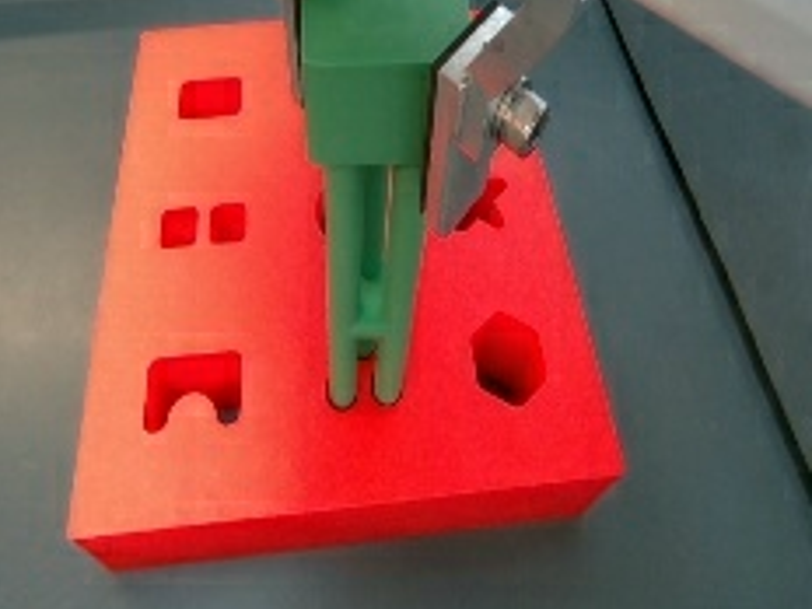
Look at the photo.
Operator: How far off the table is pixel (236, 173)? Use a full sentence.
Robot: Relative to the table, the height of pixel (236, 173) is 48 mm.
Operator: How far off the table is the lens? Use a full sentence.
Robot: The lens's height over the table is 272 mm.
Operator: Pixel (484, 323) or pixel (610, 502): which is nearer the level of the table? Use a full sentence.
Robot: Of pixel (484, 323) and pixel (610, 502), pixel (610, 502) is lower.
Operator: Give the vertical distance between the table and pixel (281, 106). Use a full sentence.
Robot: Relative to the table, the height of pixel (281, 106) is 48 mm.
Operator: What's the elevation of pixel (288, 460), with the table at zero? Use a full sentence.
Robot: Pixel (288, 460) is 48 mm above the table.
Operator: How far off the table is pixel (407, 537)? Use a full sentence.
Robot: Relative to the table, the height of pixel (407, 537) is 0 mm.
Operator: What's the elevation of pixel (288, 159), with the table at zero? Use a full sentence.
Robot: Measured up from the table, pixel (288, 159) is at 48 mm.
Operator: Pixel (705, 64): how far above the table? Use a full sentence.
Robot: Measured up from the table, pixel (705, 64) is at 37 mm.
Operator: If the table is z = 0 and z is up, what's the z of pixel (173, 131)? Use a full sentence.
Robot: Relative to the table, the height of pixel (173, 131) is 48 mm.
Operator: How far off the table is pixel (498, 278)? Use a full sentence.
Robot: Measured up from the table, pixel (498, 278) is at 48 mm.
